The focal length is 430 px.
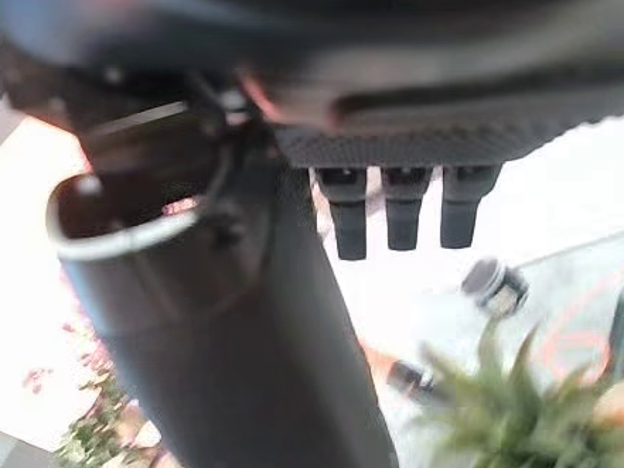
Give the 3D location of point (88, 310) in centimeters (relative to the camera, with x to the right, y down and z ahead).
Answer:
(-3.2, 1.1, 6.4)

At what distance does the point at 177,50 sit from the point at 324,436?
67 millimetres

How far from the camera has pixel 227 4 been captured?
47mm

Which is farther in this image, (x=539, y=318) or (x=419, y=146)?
(x=539, y=318)

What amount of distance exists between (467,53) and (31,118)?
0.169ft

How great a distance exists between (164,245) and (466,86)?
42 millimetres

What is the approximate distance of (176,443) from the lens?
74 mm

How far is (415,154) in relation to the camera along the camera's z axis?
6.6 cm

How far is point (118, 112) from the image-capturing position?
5.7cm

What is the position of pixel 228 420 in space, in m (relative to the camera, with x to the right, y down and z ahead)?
(-0.014, 0.032, 0.072)

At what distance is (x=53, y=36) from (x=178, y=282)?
0.03 metres

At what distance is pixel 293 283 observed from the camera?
68 millimetres

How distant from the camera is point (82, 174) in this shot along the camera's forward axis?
63 millimetres

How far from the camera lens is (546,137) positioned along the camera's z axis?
0.06 m

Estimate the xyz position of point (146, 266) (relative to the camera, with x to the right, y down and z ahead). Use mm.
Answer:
(-22, 5, 59)

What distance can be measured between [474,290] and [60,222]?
1.584ft

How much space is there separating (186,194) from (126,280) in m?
0.01

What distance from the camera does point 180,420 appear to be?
71 mm

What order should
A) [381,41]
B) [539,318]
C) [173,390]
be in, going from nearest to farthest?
[381,41], [173,390], [539,318]

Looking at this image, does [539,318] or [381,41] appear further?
[539,318]

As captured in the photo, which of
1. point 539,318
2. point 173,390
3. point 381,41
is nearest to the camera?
point 381,41

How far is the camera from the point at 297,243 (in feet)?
0.23
